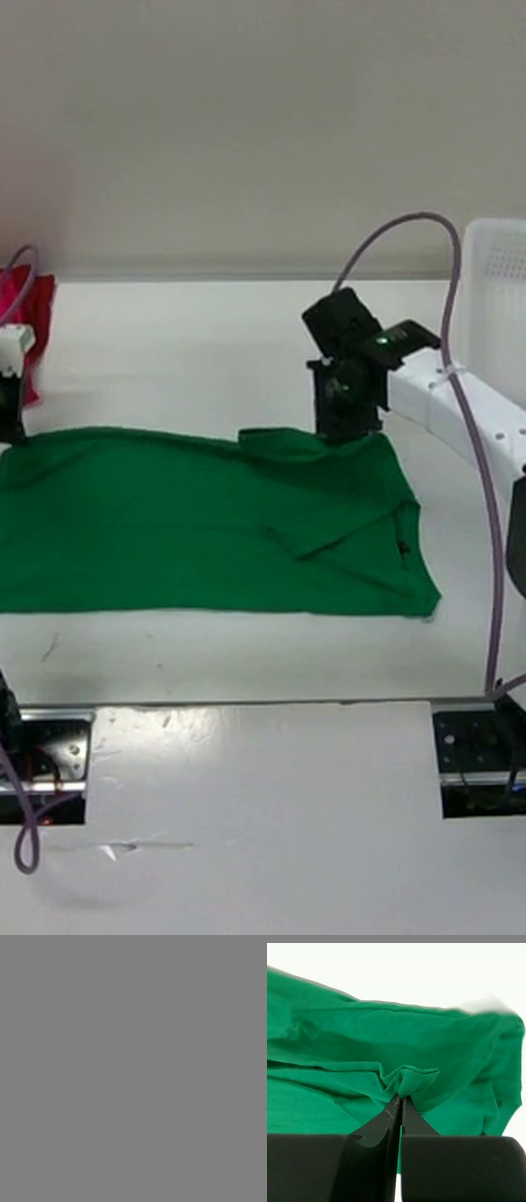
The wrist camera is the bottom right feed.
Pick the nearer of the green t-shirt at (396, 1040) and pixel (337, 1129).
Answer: the green t-shirt at (396, 1040)
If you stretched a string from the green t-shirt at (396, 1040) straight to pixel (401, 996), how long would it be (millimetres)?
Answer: 45 mm
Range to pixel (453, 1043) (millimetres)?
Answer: 215 mm
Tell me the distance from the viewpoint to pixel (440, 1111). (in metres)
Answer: 0.239 m
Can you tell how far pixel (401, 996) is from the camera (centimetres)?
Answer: 21.7 cm
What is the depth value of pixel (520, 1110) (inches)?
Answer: 9.9 in
